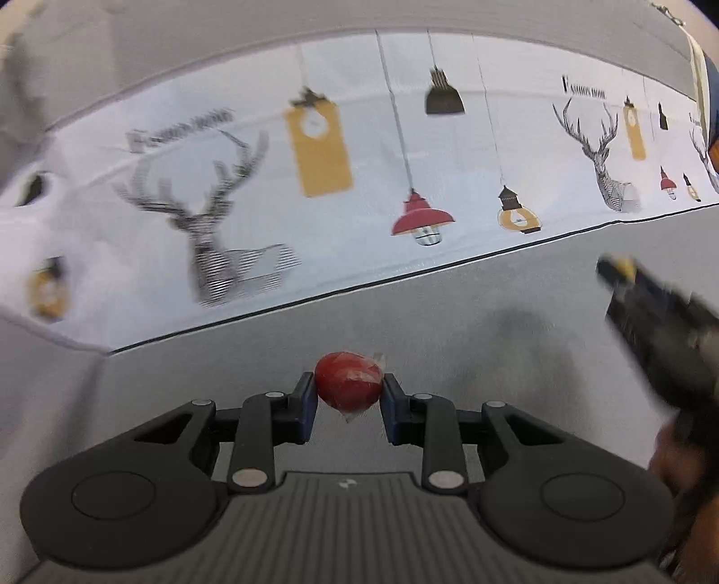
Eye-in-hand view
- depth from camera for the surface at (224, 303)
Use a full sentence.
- The surface at (224, 303) is at a depth of 34.3 cm.
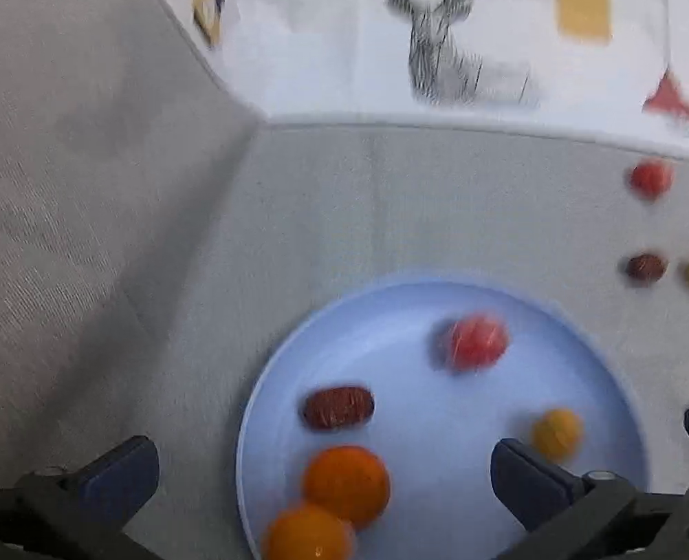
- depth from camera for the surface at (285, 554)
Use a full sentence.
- The surface at (285, 554) is at a depth of 17.3 cm.
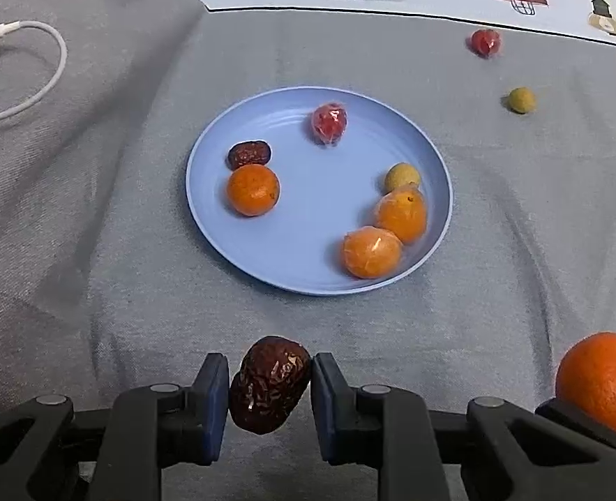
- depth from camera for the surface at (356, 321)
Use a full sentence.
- The surface at (356, 321) is at a depth of 34.7 cm.
